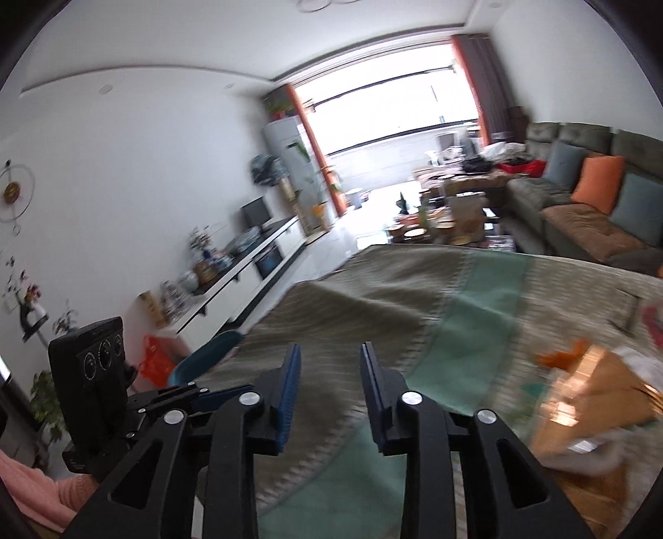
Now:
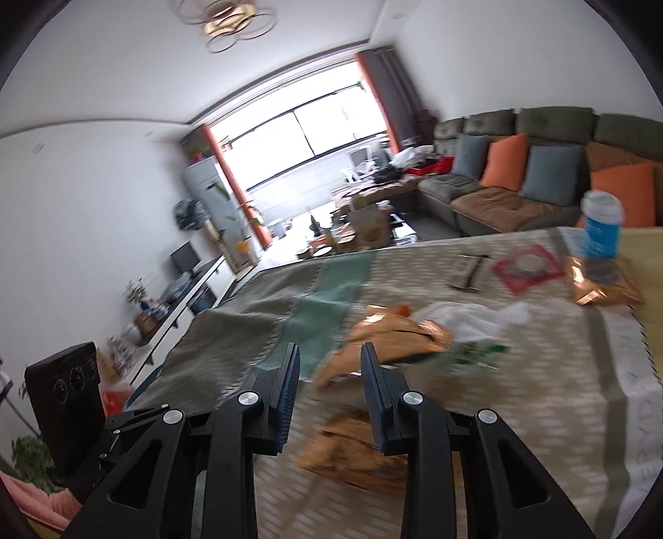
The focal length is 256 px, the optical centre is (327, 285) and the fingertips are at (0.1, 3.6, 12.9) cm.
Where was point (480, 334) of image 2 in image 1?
out of view
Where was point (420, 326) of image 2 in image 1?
[641, 383]
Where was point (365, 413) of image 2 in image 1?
[584, 478]
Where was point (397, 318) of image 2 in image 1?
[627, 372]
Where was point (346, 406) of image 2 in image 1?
[568, 471]
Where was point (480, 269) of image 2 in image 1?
[636, 312]
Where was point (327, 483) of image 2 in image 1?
out of view
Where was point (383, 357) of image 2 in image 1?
[623, 419]
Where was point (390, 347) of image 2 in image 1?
[629, 408]
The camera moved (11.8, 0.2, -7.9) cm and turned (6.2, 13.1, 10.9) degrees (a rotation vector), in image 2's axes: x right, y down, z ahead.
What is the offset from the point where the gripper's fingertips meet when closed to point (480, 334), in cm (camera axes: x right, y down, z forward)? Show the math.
Match in image 1: out of view, so can't triangulate
Depth by eye ≈ 14.6 cm
Right of the camera ≈ 10.2 cm
Down from the camera ≈ 3.3 cm
Offset = (right, down, depth) − fingertips = (10.2, 3.3, 14.6) − (0.1, 3.6, 12.9) = (10.1, -0.3, 1.7) cm
Would the fingertips close on that exact spot? no
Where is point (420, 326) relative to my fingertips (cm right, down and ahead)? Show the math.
Match in image 1: (641, 383)
Lens distortion: too large to triangulate
Depth by eye ≈ 16.4 cm
Right of the camera ≈ 6.3 cm
Down from the camera ≈ 2.8 cm
Offset = (right, down, depth) − fingertips = (6.3, 2.8, 16.4) − (0.1, 3.6, 12.9) = (6.2, -0.8, 3.5) cm
Would the fingertips close on that exact spot? no
